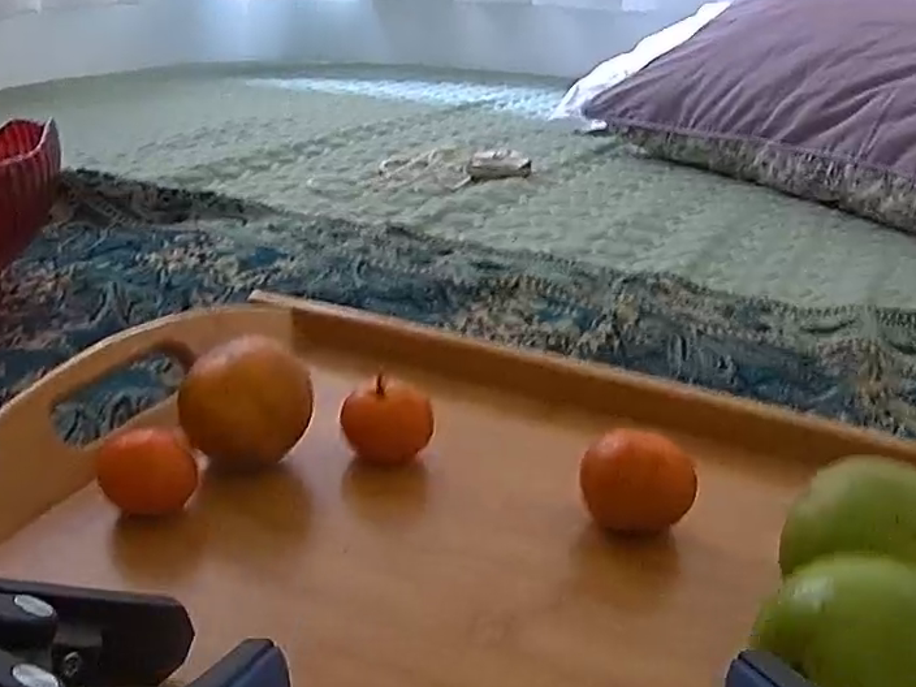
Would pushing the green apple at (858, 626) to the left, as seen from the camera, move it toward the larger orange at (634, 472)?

Yes.

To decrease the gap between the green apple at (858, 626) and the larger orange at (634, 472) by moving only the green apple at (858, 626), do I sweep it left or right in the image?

Left.

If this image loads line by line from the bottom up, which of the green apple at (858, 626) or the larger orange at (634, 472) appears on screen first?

The green apple.

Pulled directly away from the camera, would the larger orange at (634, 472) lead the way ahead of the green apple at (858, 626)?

Yes.

